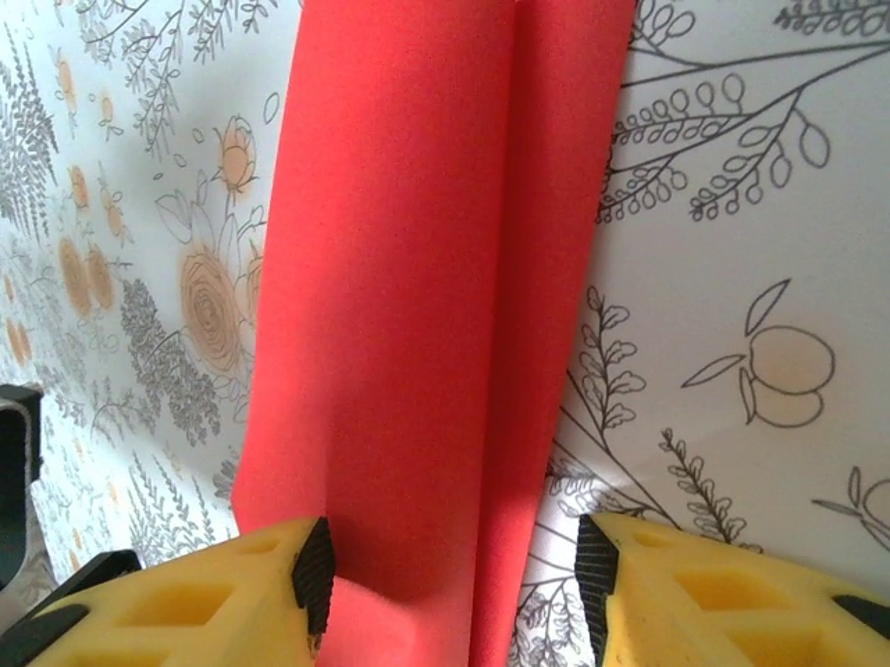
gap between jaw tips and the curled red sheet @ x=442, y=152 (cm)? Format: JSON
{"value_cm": 6.3}
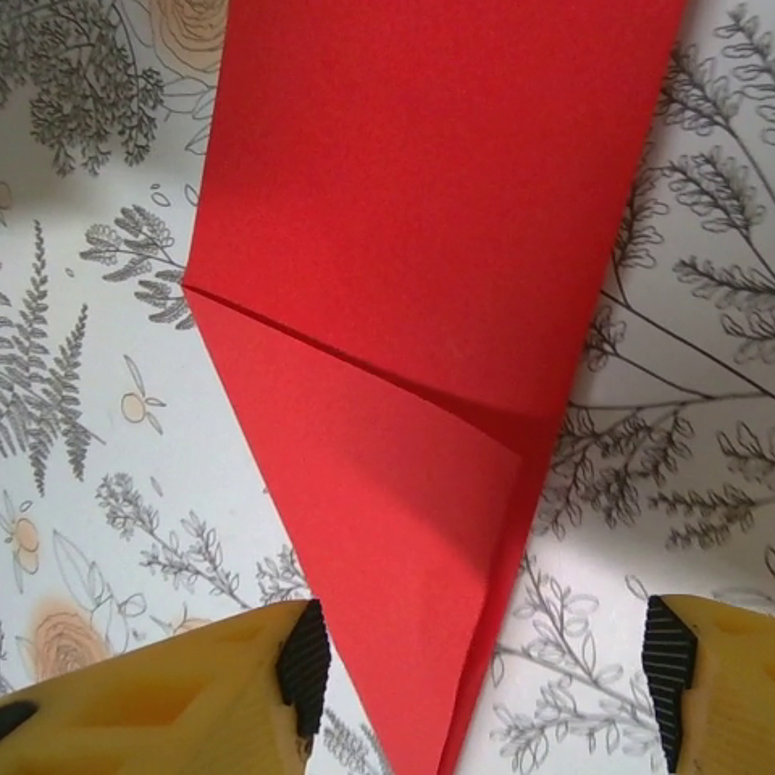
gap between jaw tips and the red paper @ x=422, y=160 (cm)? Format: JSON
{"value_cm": 8.5}
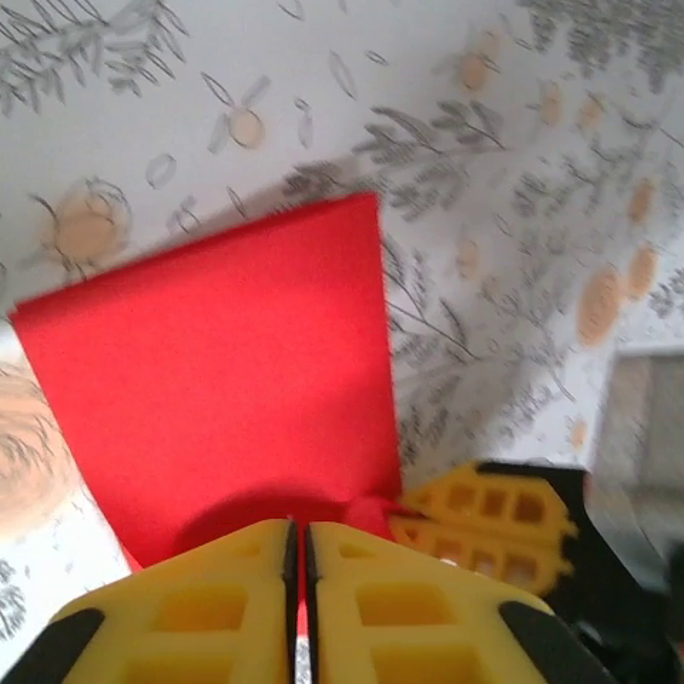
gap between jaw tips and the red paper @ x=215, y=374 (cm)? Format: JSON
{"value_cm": 6.4}
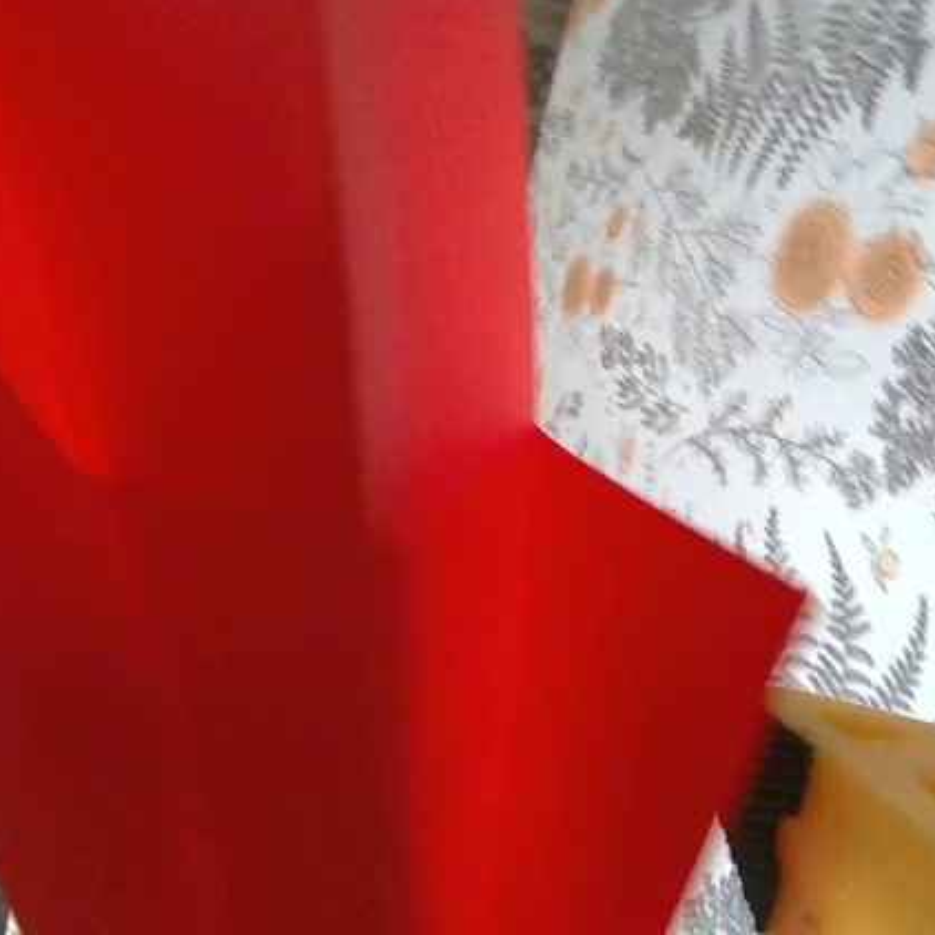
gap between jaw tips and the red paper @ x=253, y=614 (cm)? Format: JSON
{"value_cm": 3.4}
